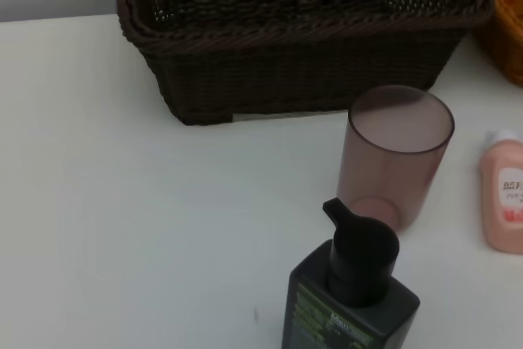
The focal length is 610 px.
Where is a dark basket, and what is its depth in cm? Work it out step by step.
Pixel: (302, 59)
Opposite edges: (146, 62), (447, 62)
Size in the image = 447 - 146 = 301 px
Actual size ≈ 26.1 cm
Distance = focal length · actual size / size in the image = 610 · 26.1 / 301 = 52.9 cm
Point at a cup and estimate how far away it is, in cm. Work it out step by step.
Pixel: (396, 156)
Opposite edges: (345, 134), (435, 172)
Size in the image = √((435 - 345)² + (172 - 134)²) = 98 px
Actual size ≈ 6.8 cm
Distance = focal length · actual size / size in the image = 610 · 6.8 / 98 = 42.3 cm
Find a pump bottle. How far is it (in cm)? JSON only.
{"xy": [351, 327], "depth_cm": 32.1}
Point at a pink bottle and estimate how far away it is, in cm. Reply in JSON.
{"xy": [521, 195], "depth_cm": 47.3}
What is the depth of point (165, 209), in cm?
50.8
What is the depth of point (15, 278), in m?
0.461
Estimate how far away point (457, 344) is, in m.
0.436
